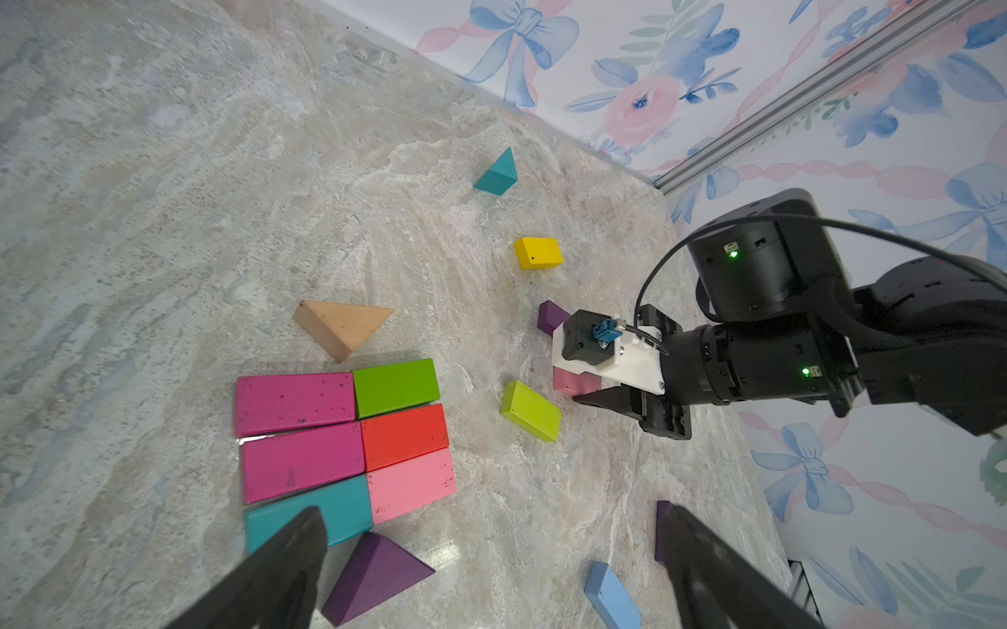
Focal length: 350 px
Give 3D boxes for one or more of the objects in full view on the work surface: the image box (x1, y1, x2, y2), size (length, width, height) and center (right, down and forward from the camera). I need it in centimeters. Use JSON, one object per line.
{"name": "wooden triangular block", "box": [294, 300, 394, 362], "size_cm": [5.1, 2.9, 3.0], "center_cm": [-10.5, 1.2, 22.6]}

